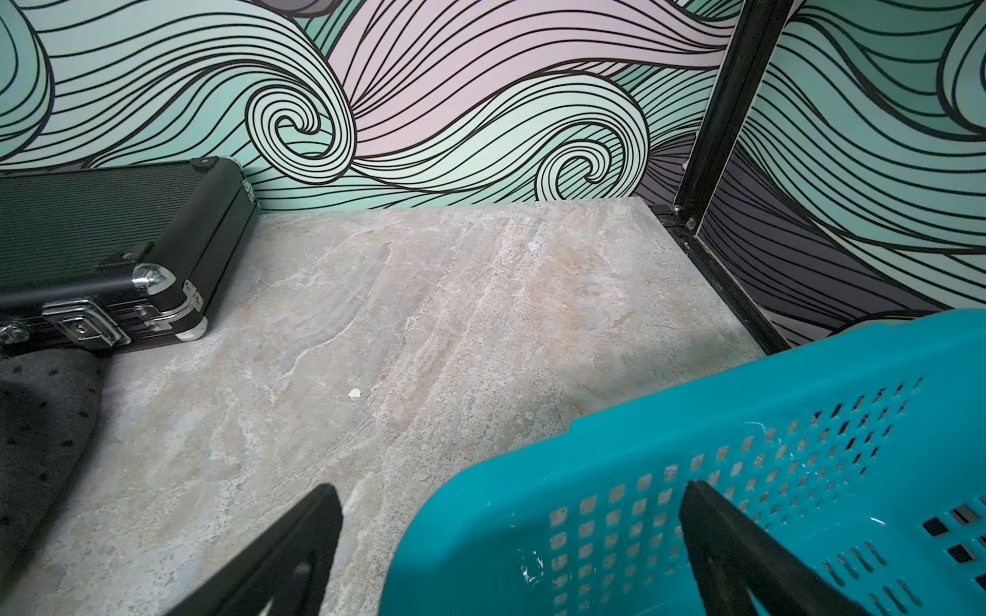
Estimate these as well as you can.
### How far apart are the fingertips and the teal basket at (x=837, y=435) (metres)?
0.156m

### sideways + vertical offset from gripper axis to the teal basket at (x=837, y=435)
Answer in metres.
right by 0.146m, then down by 0.025m

